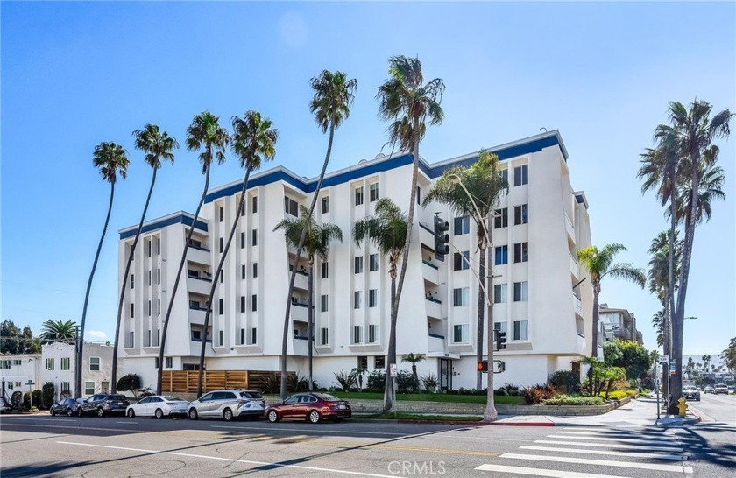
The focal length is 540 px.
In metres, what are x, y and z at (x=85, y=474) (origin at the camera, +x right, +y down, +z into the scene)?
(-6.54, 5.45, 12.55)

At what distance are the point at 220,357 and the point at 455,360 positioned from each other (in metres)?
19.8

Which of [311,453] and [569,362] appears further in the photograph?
[569,362]

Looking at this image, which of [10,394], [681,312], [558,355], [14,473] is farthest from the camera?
[10,394]

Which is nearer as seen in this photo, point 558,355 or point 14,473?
point 14,473

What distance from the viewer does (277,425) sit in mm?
24312

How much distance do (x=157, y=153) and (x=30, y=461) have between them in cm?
3401

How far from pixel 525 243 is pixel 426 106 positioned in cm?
1249

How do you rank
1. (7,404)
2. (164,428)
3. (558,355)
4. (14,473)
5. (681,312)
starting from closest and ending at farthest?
1. (14,473)
2. (164,428)
3. (681,312)
4. (558,355)
5. (7,404)

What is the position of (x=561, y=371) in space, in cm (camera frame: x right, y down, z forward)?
(1225, 842, 3438)

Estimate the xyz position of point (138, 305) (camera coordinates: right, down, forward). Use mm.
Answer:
(-20873, 6106, 49375)

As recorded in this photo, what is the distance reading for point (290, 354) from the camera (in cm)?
4016

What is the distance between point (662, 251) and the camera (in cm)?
5603

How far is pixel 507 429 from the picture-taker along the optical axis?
68.2ft

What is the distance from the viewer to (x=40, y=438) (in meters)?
20.6

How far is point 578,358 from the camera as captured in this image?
41.2 m

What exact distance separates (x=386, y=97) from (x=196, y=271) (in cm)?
2739

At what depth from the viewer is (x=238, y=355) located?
43.9m

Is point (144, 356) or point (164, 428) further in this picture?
point (144, 356)

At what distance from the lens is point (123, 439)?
19.0 m

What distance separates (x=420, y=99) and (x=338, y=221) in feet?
49.7

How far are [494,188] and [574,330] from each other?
35.2ft

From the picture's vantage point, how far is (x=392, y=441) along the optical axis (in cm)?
1688
